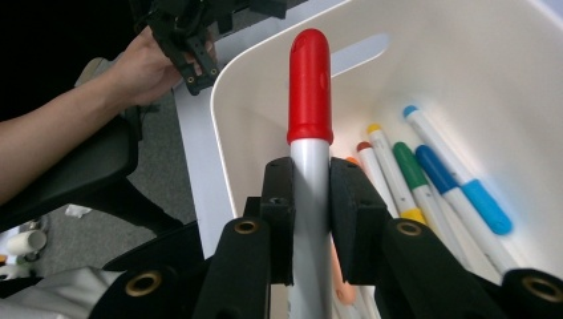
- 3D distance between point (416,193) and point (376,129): 0.069 metres
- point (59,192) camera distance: 0.334 metres
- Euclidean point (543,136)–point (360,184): 0.171 metres
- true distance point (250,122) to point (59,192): 0.269 metres
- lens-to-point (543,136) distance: 0.180 metres
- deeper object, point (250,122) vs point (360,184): Point (250,122)
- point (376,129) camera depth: 0.275 metres
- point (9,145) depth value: 0.310 metres
